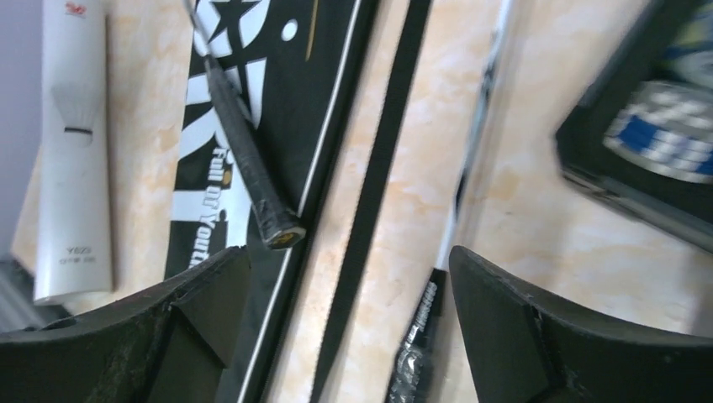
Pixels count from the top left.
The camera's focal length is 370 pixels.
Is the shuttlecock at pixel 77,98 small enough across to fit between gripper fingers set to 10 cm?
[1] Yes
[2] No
1
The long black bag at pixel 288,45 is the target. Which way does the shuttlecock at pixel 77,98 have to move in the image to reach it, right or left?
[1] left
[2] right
2
